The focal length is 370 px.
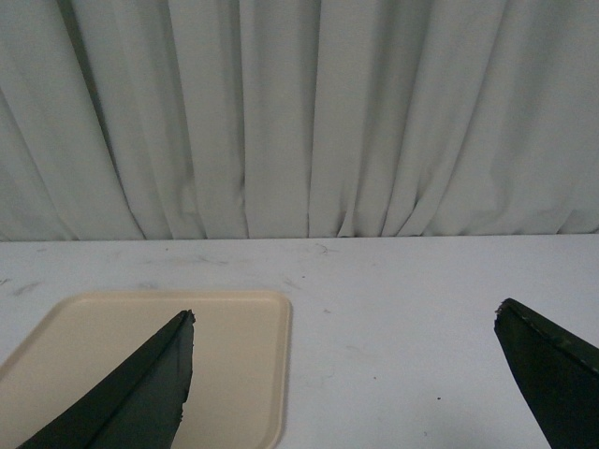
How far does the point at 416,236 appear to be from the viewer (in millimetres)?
626

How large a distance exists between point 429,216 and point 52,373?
21.05 inches

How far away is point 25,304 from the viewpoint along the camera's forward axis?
50.2 cm

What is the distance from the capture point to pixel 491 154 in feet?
1.71

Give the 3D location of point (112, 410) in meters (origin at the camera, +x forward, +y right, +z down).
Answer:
(0.064, -0.033, 0.032)

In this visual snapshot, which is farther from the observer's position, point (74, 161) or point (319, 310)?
point (74, 161)

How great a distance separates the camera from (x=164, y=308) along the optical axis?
0.48 meters

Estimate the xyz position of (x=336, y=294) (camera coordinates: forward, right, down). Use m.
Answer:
(0.504, 0.049, 0.088)

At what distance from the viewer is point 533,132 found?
19.74 inches

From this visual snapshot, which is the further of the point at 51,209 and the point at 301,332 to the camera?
the point at 51,209

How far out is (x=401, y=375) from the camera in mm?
389

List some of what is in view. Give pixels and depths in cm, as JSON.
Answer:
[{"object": "plate", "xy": [234, 365], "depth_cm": 40.1}]

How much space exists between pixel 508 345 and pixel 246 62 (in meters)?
0.43

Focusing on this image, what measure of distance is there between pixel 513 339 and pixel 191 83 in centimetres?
45.8

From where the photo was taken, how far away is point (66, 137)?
50.5cm

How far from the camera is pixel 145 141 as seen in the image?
19.50 inches

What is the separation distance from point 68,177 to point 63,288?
162 millimetres

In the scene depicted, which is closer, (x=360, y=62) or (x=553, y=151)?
(x=360, y=62)
